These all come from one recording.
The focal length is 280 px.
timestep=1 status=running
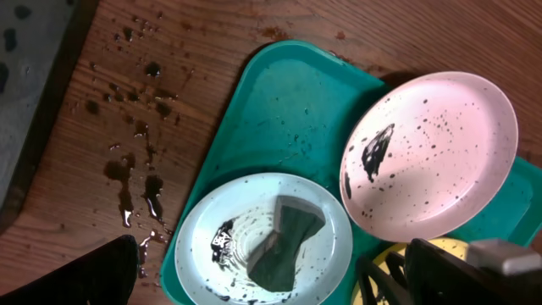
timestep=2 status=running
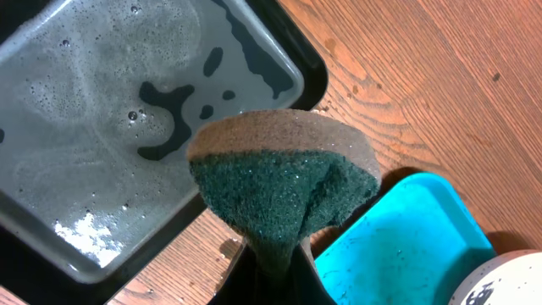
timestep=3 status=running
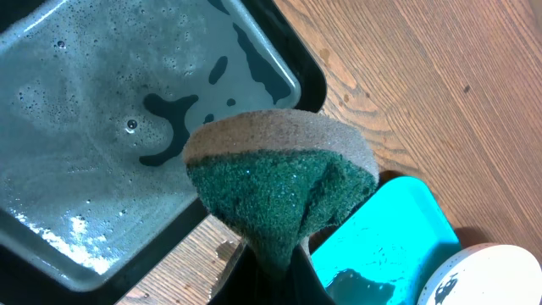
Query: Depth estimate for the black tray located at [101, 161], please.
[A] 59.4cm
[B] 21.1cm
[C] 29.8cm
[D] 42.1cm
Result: B
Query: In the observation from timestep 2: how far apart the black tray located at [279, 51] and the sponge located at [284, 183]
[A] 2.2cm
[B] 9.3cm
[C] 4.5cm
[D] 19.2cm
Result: D
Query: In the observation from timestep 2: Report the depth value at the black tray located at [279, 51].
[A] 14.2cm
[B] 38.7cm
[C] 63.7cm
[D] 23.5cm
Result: D
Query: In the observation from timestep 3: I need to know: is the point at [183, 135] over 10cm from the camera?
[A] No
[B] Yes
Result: B
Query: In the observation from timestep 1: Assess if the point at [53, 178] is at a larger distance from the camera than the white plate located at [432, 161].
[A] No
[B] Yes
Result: A
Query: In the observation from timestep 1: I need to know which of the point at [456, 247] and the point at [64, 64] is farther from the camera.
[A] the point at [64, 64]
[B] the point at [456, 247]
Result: B
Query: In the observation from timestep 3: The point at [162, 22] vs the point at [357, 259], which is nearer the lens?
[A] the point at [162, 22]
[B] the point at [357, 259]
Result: A
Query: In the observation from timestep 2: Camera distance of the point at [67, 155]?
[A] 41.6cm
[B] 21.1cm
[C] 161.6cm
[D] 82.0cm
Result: B
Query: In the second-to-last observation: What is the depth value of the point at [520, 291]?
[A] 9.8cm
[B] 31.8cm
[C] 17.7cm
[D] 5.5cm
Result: B
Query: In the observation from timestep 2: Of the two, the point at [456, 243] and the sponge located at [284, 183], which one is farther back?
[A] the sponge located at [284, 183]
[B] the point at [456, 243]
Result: B
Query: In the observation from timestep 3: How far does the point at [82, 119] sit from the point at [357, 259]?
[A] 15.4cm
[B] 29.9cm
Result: B
